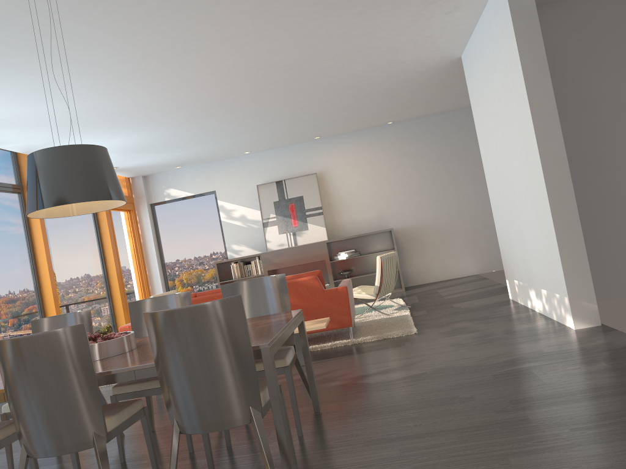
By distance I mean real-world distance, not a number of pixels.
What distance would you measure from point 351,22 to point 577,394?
376 centimetres

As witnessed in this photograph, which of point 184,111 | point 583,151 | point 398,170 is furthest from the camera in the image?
point 398,170

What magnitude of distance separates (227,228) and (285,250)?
5.02ft

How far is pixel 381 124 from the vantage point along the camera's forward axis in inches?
408

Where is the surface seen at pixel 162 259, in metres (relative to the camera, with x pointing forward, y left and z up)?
(11.05, 3.06, -0.61)

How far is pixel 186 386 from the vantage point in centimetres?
241

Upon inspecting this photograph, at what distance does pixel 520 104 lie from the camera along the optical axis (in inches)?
193

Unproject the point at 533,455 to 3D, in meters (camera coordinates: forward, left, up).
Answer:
(2.45, -1.00, -1.02)

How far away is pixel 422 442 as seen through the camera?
2.84m

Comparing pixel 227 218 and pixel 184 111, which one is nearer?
pixel 184 111

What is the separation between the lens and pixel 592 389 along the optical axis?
3135mm

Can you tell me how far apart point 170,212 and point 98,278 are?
2256 mm

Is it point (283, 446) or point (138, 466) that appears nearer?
point (283, 446)

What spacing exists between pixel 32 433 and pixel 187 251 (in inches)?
339

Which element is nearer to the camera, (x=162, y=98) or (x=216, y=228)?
(x=162, y=98)

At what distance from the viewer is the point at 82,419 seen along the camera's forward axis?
99.0 inches

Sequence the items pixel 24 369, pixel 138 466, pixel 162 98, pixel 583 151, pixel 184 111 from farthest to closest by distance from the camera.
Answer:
pixel 184 111 > pixel 162 98 > pixel 583 151 > pixel 138 466 > pixel 24 369

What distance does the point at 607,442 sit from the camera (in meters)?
2.45

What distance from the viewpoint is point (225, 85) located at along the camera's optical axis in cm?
633

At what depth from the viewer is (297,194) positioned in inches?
413

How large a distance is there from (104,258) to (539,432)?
844cm

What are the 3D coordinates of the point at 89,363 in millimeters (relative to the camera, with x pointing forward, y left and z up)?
(2539, 1046, -625)

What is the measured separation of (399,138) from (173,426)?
873cm
